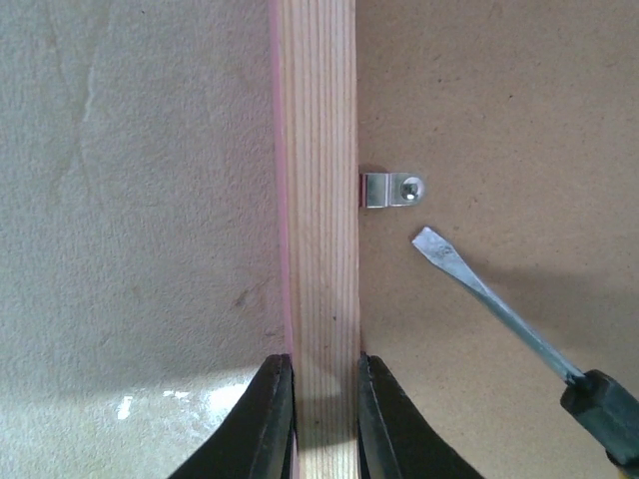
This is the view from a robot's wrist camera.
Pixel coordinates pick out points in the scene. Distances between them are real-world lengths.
The distance of pixel (x=345, y=165) from pixel (x=260, y=228) is about 1 in.
Between pixel (x=345, y=165) and pixel (x=562, y=267), the lens is nearest to pixel (x=345, y=165).
The distance from the camera to pixel (x=331, y=149) is 3 in.
The camera is separated from pixel (x=242, y=288) by 4 in.
